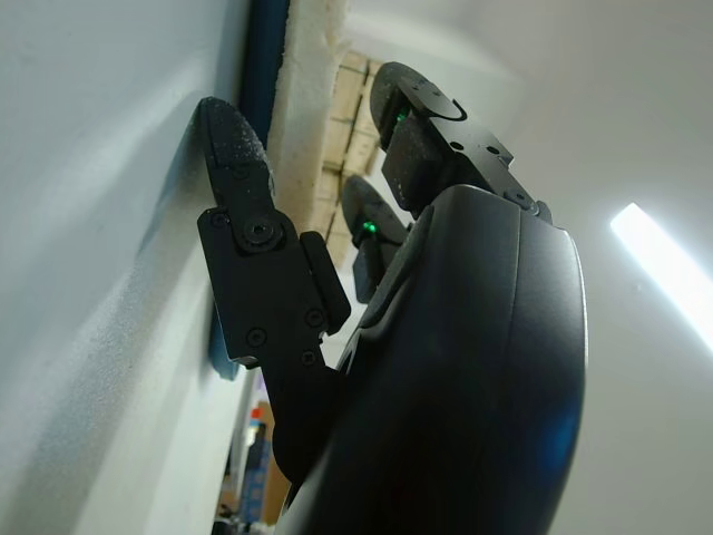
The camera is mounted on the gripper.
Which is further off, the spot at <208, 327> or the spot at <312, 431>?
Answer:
the spot at <208, 327>
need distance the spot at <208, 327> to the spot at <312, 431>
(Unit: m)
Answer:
0.14 metres
